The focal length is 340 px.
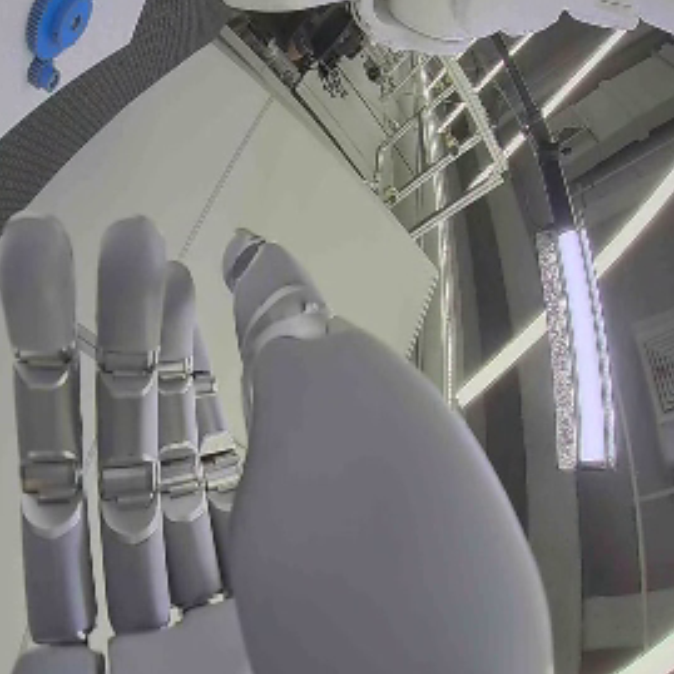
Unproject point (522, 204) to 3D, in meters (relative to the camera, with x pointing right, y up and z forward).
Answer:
(1.795, 1.048, 3.009)

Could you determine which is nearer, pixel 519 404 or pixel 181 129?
pixel 181 129

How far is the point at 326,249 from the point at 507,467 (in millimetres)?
1788

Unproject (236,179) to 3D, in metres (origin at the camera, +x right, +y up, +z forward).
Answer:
(-0.321, 0.429, 1.069)

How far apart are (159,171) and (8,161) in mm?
786

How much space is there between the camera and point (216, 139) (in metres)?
1.034

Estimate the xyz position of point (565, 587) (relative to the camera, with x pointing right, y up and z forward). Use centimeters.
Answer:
(138.4, -109.3, 154.2)

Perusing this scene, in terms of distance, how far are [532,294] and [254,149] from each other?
2364mm

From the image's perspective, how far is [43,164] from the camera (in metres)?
0.275

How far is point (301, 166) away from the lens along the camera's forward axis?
1206mm

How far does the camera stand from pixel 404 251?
1.465m

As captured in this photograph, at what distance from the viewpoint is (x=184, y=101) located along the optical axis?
0.961 metres

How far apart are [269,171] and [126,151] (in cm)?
48.0

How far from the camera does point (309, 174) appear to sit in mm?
1221

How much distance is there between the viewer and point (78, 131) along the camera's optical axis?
31.8cm

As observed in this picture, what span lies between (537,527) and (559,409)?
1745 millimetres

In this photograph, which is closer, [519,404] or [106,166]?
[106,166]

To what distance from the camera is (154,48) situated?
37.9 centimetres

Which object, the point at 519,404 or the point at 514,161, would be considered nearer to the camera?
the point at 519,404

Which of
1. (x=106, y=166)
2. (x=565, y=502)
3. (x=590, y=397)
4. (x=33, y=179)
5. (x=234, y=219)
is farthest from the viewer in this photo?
(x=565, y=502)

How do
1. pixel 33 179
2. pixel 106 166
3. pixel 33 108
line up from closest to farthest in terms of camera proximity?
pixel 33 108 → pixel 33 179 → pixel 106 166

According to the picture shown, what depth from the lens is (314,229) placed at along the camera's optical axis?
1226 millimetres

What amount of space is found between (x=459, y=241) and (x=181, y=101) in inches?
121.20
